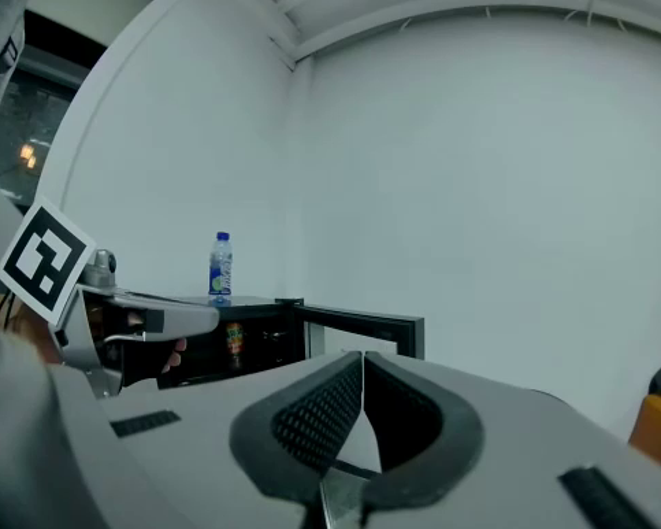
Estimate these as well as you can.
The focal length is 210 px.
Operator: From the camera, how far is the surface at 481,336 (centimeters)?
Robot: Its depth is about 61.3 centimeters.
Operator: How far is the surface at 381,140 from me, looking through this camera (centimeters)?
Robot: The camera is 86.9 centimeters from the surface at 381,140.
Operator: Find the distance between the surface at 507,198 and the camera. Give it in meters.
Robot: 0.573 meters from the camera.
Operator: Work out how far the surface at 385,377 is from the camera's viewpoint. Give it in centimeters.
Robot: 8.7 centimeters, roughly.
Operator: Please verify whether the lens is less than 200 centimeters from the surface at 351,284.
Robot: Yes
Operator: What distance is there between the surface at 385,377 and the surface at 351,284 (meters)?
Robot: Straight line: 0.839 meters.
